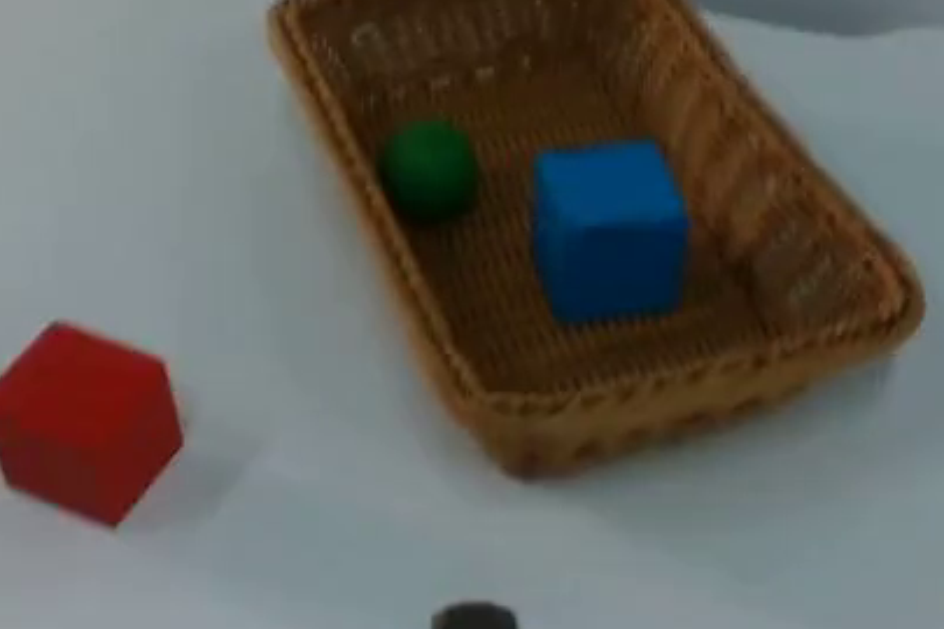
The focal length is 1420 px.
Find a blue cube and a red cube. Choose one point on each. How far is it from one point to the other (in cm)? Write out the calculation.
Blue cube: pixel (611, 222), depth ≈ 54.1 cm
Red cube: pixel (78, 418), depth ≈ 49.5 cm
Offset in the image plane ≈ 20.3 cm
Depth offset = 54.1 − 49.5 = 4.6 cm
Distance = √(offset in the image plane² + depth offset²) = √(20.3² + 4.6²) = 20.8 cm
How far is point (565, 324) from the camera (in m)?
0.578
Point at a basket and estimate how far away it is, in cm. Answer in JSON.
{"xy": [548, 45], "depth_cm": 70.3}
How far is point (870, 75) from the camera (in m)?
0.724
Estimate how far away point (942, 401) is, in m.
0.568
